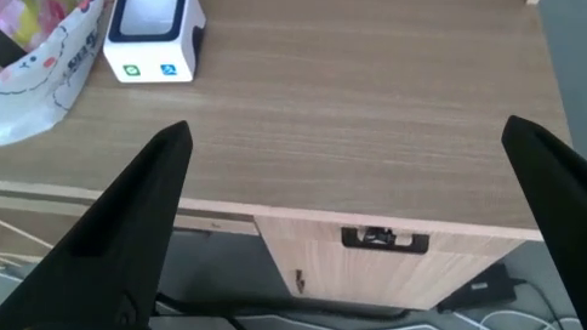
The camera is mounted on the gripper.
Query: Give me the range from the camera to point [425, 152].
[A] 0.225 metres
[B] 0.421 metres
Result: B
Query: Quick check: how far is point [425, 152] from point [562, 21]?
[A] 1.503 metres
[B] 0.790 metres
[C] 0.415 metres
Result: A
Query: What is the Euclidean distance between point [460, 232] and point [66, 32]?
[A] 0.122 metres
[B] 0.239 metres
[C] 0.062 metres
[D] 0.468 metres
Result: D
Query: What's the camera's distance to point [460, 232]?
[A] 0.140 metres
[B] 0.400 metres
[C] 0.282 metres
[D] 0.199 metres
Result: B
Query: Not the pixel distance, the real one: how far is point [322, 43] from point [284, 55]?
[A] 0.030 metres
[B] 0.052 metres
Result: B
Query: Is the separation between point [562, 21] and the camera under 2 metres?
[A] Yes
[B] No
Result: A
